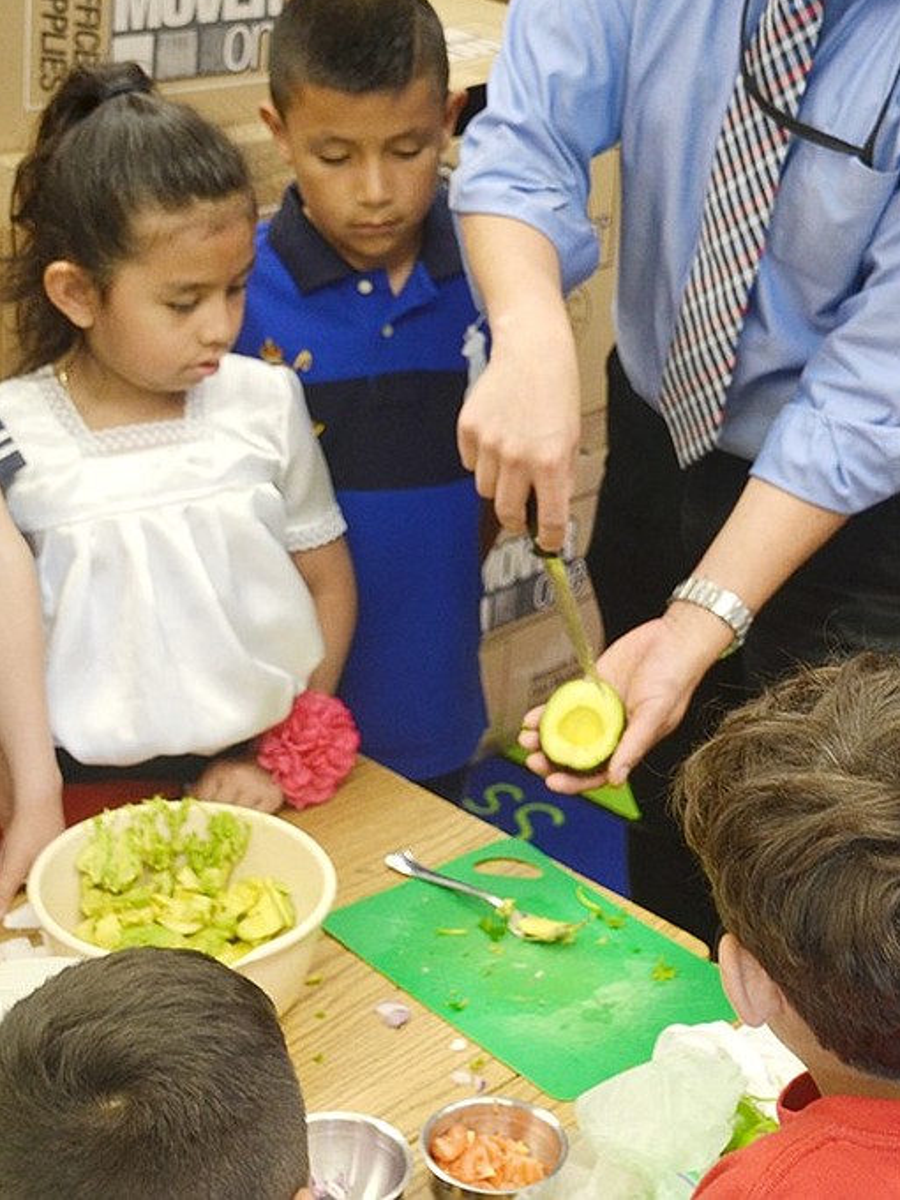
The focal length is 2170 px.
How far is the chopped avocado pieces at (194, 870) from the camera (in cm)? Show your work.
Opposite edges: (78, 911), (294, 911)
Physical size parallel to the image plane ≈ 17.2 cm
Size in pixels = 294 - 78 = 216 px
Distance from the camera = focal length × physical size / size in pixels = 2170 × 17.2 / 216 = 172.8 cm
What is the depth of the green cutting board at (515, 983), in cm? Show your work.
Opposite edges: (328, 920), (731, 1016)
Physical size parallel to the image plane ≈ 33.1 cm
Size in pixels = √((731 - 328)² + (1016 - 920)²) = 414 px
Distance from the camera = focal length × physical size / size in pixels = 2170 × 33.1 / 414 = 173.5 cm
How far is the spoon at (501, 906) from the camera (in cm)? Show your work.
Opposite edges: (384, 861), (570, 941)
Physical size parallel to the image plane ≈ 16.8 cm
Size in pixels = √((570 - 384)² + (941 - 861)²) = 202 px
Distance from the camera = focal length × physical size / size in pixels = 2170 × 16.8 / 202 = 180.5 cm
